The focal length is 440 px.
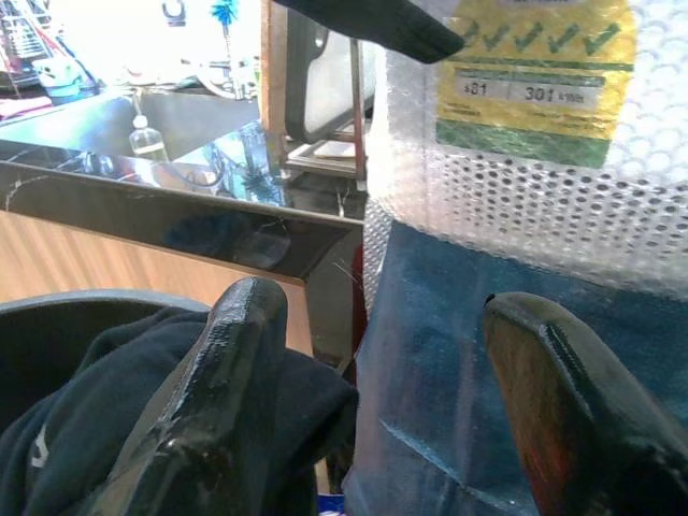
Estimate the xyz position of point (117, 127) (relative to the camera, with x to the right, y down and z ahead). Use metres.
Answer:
(-0.582, -0.330, 1.100)

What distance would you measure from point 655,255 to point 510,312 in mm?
176

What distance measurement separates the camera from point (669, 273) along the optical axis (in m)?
0.217

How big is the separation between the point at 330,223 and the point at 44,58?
1.087m

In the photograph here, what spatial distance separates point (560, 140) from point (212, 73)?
100.5cm

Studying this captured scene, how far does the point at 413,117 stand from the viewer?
0.250 meters

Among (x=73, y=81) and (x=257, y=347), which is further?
(x=73, y=81)

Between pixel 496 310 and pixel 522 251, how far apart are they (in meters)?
0.173

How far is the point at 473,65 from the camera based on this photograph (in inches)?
8.19

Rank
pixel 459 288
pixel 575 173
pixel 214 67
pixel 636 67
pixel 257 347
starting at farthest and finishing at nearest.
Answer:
pixel 214 67 > pixel 459 288 > pixel 575 173 > pixel 636 67 > pixel 257 347

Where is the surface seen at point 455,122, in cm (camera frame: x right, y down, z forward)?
(5.8, -7.2, 23.2)

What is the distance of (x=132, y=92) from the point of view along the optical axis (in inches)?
44.64

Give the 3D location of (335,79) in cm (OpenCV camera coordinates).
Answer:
(-1.1, -18.1, 44.1)

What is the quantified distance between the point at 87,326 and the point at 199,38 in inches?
38.00

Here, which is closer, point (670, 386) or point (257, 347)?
point (257, 347)

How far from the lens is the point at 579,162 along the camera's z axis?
20.7cm

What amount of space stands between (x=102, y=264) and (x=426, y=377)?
654 millimetres

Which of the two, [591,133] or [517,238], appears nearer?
[591,133]

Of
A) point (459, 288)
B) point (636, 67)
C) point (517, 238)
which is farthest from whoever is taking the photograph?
point (459, 288)

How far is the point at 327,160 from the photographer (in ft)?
1.793

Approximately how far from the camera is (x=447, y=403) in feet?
1.127

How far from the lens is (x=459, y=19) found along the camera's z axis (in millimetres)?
200

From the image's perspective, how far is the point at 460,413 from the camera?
1.097 feet
